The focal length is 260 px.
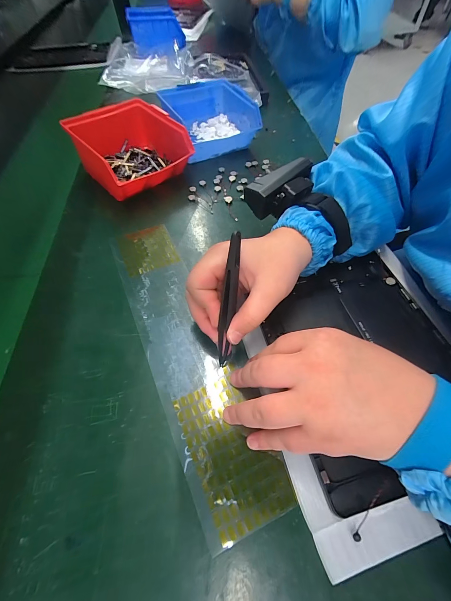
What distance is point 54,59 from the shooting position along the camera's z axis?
69.5 centimetres

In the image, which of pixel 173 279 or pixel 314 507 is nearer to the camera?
pixel 314 507

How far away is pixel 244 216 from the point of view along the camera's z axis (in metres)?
0.344

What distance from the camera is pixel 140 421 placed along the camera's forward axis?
0.207 m

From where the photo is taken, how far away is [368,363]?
0.520 ft

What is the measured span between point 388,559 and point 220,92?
594mm

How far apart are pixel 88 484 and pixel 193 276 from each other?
0.167 metres

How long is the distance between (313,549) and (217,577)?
0.203 ft

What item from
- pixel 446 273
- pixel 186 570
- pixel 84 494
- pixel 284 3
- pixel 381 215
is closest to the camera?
pixel 186 570

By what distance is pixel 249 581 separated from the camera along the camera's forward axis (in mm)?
157

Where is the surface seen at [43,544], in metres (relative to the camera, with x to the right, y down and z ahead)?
(-0.116, 0.155, 0.165)

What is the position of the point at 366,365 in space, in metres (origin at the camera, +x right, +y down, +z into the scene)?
(0.084, 0.039, 0.157)

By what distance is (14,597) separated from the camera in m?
0.152

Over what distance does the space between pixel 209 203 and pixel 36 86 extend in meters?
0.690

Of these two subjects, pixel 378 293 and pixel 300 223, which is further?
pixel 378 293

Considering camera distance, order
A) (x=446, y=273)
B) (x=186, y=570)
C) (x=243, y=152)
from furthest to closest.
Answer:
(x=243, y=152) > (x=446, y=273) > (x=186, y=570)

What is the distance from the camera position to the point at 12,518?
172 millimetres

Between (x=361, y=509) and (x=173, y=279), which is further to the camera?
(x=173, y=279)

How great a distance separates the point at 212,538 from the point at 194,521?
15 millimetres

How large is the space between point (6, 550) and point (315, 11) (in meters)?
0.864

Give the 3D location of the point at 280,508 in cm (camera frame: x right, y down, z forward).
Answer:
(3.7, 14.1, 17.6)

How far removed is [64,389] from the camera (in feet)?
0.720

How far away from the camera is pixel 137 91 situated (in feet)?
1.830
